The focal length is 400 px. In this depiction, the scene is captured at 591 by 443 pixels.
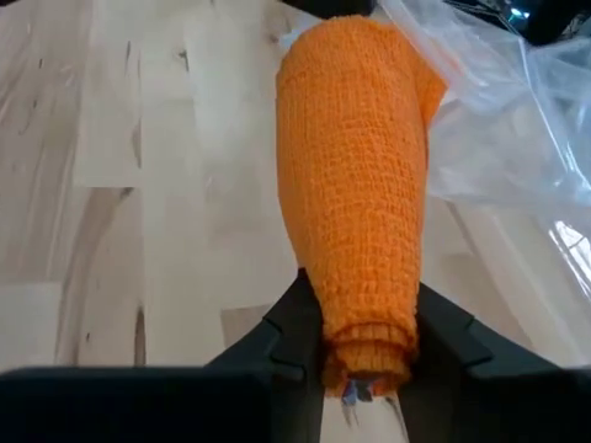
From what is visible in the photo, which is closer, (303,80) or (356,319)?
(356,319)

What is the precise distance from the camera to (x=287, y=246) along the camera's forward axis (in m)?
0.30

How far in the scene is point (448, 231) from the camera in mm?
345

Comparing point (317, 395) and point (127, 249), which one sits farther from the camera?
point (127, 249)

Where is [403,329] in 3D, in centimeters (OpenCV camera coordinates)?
(2.1, 2.1, 7.6)

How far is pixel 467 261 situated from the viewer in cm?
32.9

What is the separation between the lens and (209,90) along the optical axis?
1.258 feet

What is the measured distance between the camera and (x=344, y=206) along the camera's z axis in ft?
0.29

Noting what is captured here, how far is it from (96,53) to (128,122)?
3.82 inches

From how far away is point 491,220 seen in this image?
369 mm

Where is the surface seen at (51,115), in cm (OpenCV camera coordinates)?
(-18.8, -8.2, 31.7)

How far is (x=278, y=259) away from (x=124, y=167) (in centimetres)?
13.3

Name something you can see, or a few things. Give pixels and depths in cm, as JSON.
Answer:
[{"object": "bandage", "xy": [351, 196], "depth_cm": 9.1}]

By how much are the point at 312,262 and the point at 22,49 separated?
0.39 meters

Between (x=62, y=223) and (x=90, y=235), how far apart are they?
0.02 m

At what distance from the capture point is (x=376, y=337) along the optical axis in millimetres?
75

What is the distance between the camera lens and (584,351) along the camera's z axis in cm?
30.1

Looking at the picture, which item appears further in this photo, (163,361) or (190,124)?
(190,124)
